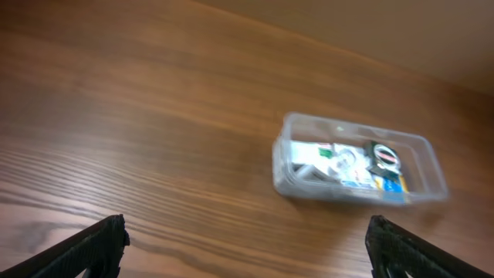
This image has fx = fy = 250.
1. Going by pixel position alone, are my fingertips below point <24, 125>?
Yes.
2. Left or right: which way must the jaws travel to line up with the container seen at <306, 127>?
The container seen at <306, 127> lies to the gripper's right.
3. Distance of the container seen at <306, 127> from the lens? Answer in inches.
In this image, the depth of the container seen at <306, 127> is roughly 18.9 inches.
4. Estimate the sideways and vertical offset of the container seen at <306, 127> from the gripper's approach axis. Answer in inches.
Aligning the claw with the container seen at <306, 127> in gripper coordinates takes 4.3 inches to the right and 4.7 inches down.
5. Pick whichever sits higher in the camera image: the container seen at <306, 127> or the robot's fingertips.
The container seen at <306, 127> is higher in the camera image.
